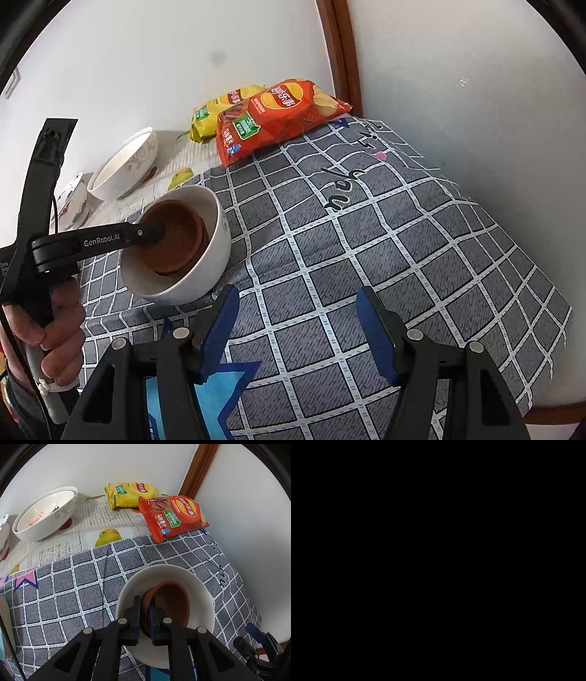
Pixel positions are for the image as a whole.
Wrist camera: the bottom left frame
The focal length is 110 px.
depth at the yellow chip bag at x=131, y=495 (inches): 9.4
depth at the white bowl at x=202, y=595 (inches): 5.3
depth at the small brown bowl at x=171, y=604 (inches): 5.3
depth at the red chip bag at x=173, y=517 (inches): 8.3
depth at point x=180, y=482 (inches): 14.5
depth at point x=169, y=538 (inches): 9.7
